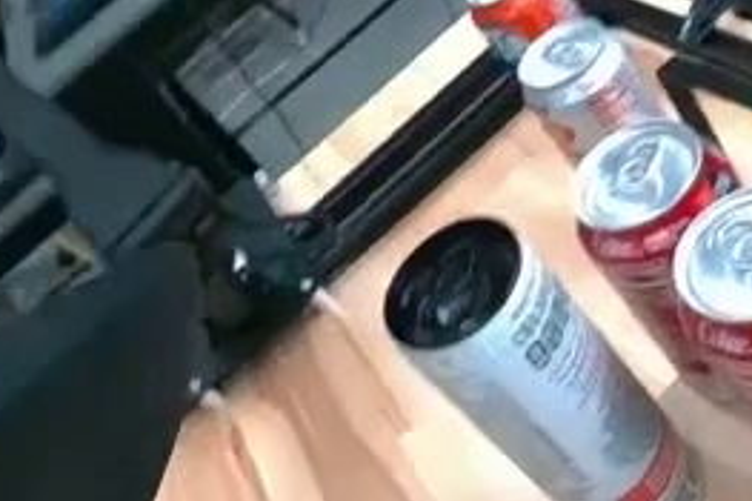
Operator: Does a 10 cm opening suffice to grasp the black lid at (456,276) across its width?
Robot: Yes.
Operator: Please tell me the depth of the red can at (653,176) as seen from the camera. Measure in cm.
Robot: 35 cm.
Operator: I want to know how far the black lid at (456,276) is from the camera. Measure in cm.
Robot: 32 cm.
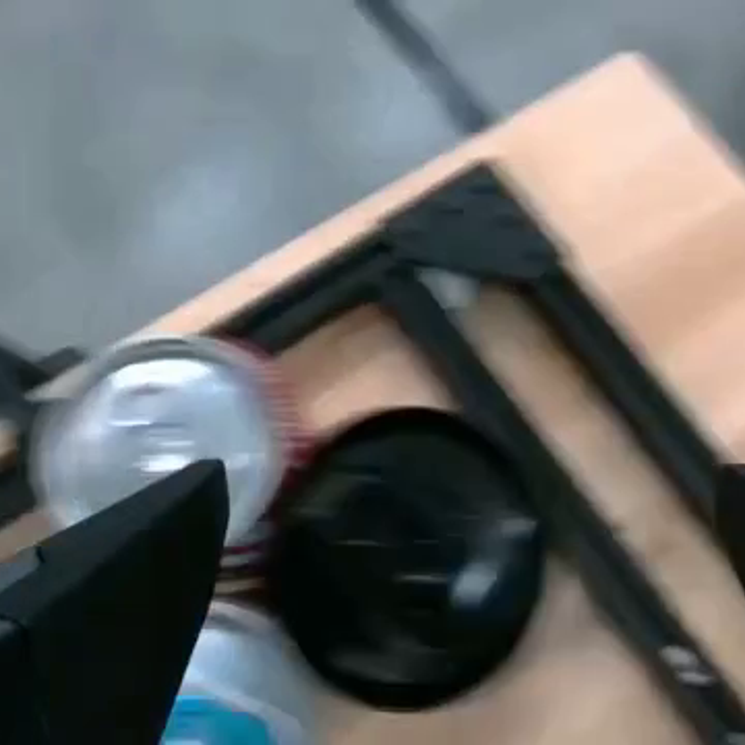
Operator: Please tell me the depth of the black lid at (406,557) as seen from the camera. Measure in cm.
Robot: 12 cm.
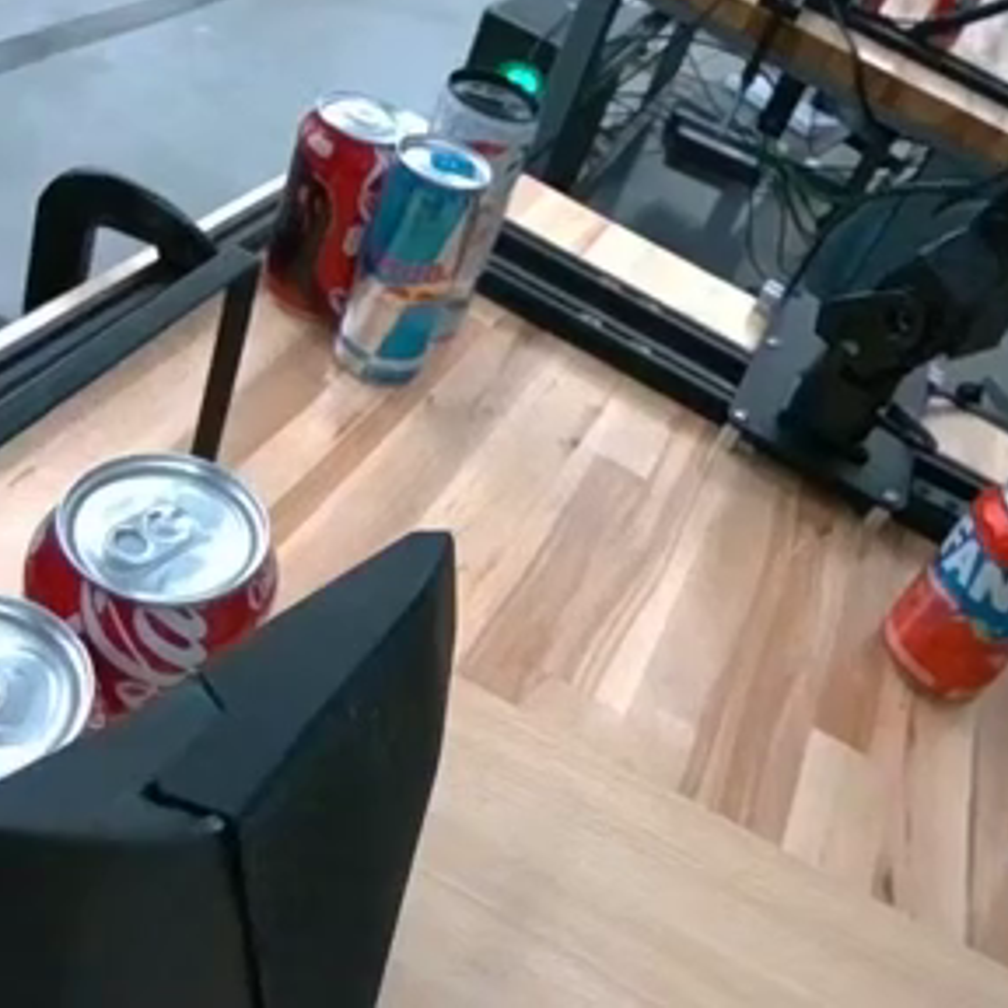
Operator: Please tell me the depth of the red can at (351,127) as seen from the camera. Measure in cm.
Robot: 61 cm.
